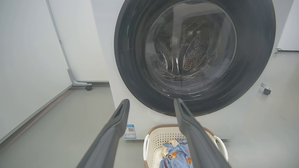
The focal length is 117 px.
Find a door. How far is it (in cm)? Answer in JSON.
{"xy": [130, 70], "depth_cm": 40.4}
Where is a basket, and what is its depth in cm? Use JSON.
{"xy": [158, 137], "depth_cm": 53.7}
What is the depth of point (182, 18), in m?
0.365
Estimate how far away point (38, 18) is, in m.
0.741
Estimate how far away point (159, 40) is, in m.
0.408
